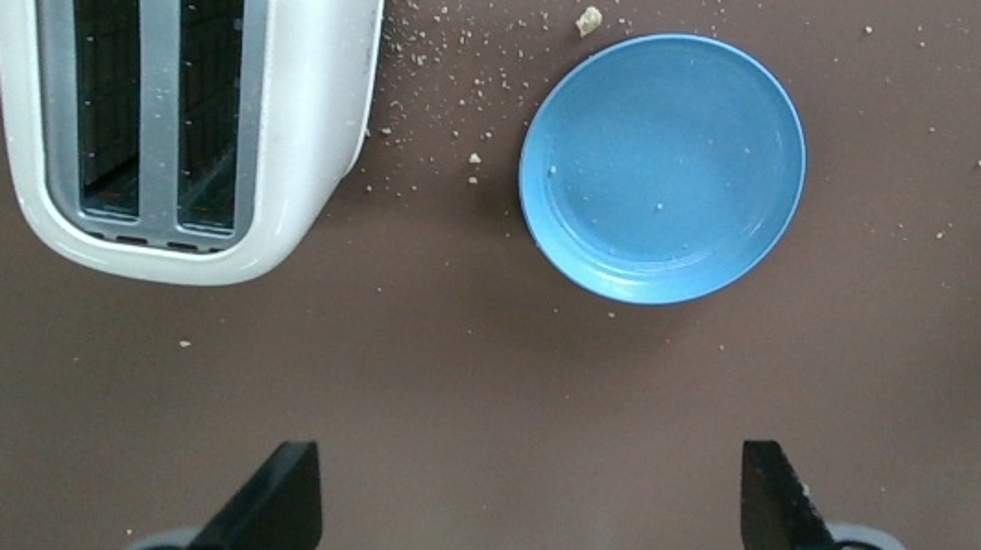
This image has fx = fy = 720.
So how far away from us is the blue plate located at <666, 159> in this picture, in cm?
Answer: 50.3 cm
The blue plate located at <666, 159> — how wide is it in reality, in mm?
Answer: 194 mm
